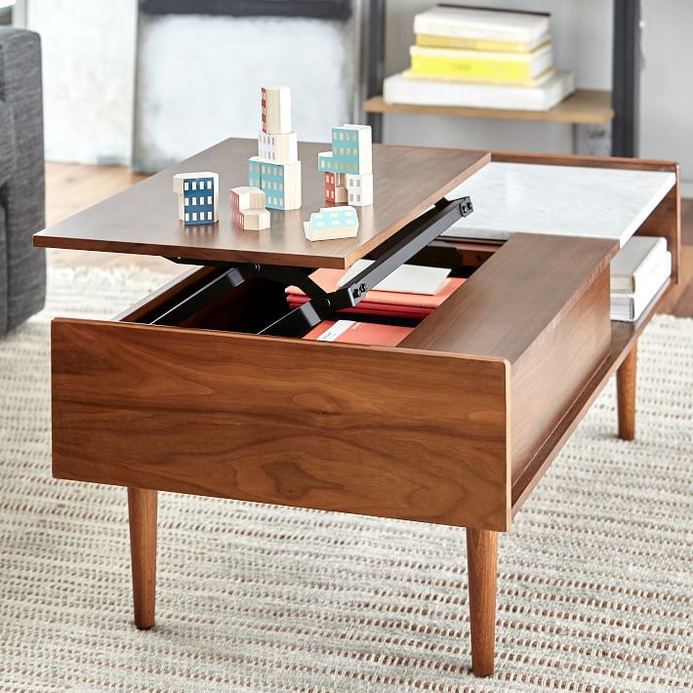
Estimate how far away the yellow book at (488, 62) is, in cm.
534.9
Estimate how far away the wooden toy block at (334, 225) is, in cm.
317.6
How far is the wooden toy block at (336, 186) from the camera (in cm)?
334.5
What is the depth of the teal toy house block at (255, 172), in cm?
333.4
